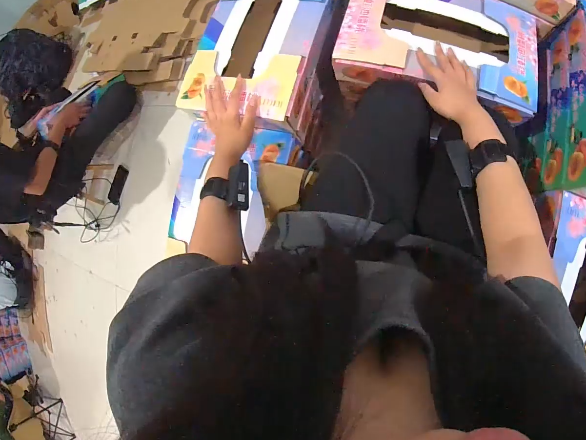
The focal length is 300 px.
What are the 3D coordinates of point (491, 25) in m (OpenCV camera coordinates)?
(0.363, -0.384, 0.391)

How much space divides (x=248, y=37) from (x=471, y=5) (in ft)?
1.610

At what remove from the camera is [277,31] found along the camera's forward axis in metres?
0.503

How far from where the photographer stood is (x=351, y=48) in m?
0.468

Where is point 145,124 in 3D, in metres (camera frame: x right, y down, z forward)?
(-0.648, -0.391, 1.121)

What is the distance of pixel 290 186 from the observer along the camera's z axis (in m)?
0.518

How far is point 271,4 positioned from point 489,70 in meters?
0.501

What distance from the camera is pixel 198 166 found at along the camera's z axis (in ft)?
2.073

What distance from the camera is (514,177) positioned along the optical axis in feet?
0.978

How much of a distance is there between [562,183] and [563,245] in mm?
118

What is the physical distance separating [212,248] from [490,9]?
670 mm

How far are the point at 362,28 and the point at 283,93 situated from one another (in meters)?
0.193

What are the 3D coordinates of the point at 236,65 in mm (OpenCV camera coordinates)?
(-141, -342, 603)

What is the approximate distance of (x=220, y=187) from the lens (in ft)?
1.513

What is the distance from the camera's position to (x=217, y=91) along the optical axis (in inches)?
20.30

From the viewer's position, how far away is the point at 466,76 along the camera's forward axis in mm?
405

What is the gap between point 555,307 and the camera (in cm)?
19.4
